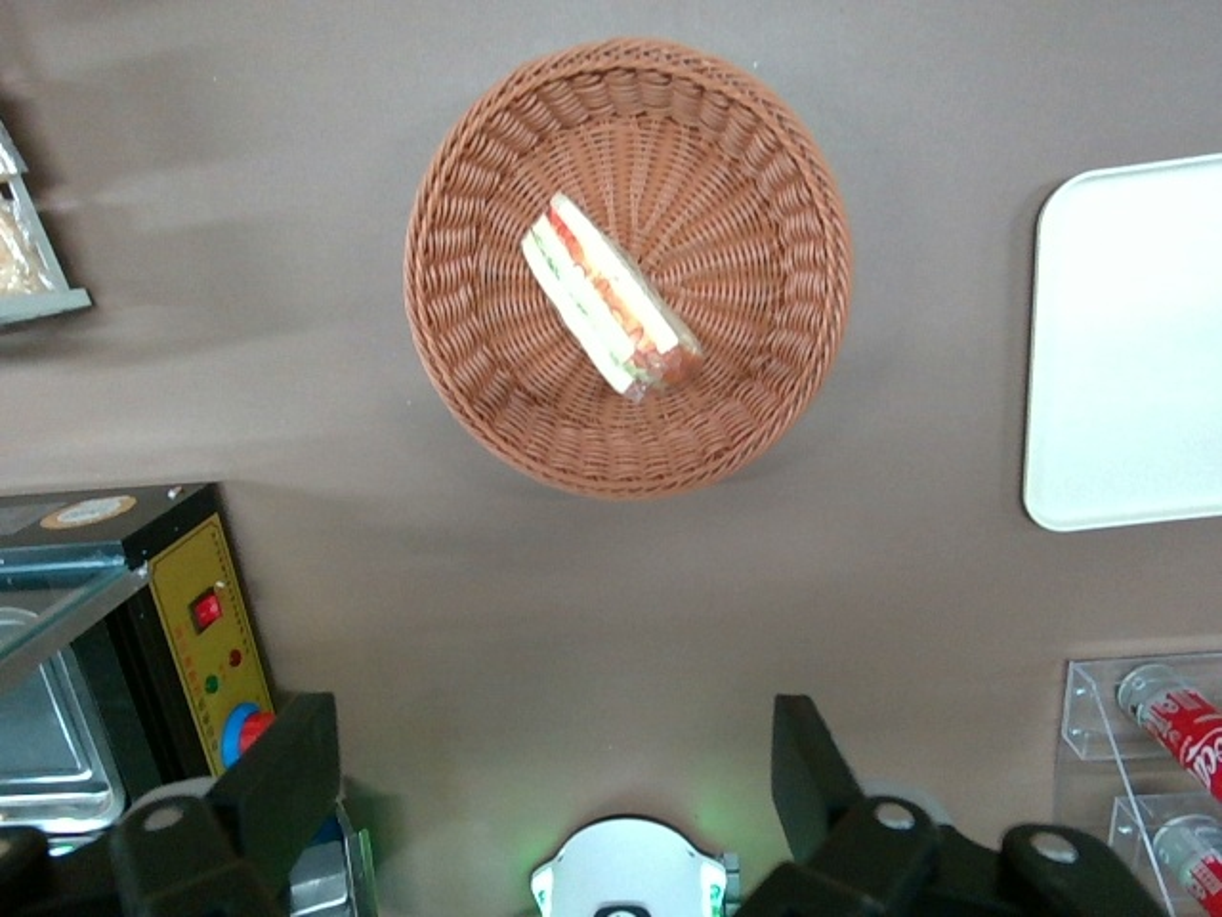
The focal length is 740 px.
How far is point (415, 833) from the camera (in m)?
0.71
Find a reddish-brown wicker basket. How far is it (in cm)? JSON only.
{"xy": [480, 383], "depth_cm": 53.1}
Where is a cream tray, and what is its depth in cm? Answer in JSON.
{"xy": [1127, 344], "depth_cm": 53.7}
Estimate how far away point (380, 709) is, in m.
0.67
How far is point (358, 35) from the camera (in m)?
0.49
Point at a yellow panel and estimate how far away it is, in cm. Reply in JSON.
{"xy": [201, 633], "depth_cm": 55.5}
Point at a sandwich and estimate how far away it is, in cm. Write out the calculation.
Position in the image: (608, 295)
Edges: (568, 328), (636, 270)
Apparent size = √((636 - 568)² + (328 - 270)²) = 89 px
True size ≈ 5.4 cm
Distance from the camera = focal length × true size / apparent size = 740 × 5.4 / 89 = 44.9 cm
